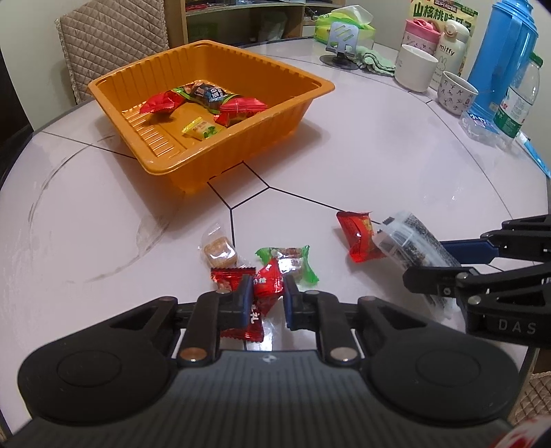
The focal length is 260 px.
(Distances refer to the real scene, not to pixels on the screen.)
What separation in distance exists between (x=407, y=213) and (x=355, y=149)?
139 mm

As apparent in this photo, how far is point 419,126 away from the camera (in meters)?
0.35

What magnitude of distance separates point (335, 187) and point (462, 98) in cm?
38.0

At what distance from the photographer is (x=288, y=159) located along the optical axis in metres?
0.28

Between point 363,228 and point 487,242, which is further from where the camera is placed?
point 363,228

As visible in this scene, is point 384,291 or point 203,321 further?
point 384,291

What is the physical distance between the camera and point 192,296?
0.18m

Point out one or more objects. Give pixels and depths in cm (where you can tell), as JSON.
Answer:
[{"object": "red candy wrapper", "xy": [267, 283], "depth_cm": 14.8}, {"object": "table", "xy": [379, 165], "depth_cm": 27.9}, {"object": "blue thermos", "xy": [501, 59]}, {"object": "white mug", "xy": [416, 71], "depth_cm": 39.0}]

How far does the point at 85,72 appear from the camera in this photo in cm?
67.4

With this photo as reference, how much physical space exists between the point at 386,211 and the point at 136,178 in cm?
26.5

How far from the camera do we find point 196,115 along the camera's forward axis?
0.32 metres

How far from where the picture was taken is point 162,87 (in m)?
0.35

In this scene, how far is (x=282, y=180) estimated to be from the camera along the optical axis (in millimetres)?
256

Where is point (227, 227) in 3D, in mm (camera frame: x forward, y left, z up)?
(221, 36, -8)

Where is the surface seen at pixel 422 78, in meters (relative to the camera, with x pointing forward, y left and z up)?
(0.395, -0.309, 0.283)

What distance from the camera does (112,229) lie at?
8.38 inches

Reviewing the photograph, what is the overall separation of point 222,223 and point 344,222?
4.12 inches

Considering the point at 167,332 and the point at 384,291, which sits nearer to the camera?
the point at 167,332
